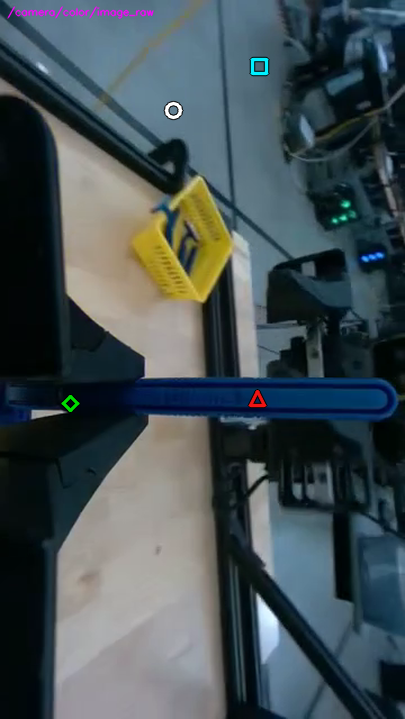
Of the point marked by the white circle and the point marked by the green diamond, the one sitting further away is the point marked by the white circle.
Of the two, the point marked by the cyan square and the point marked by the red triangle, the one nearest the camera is the point marked by the red triangle.
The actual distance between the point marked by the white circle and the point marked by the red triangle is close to 253.5 centimetres.
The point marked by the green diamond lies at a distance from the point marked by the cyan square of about 444.2 centimetres.
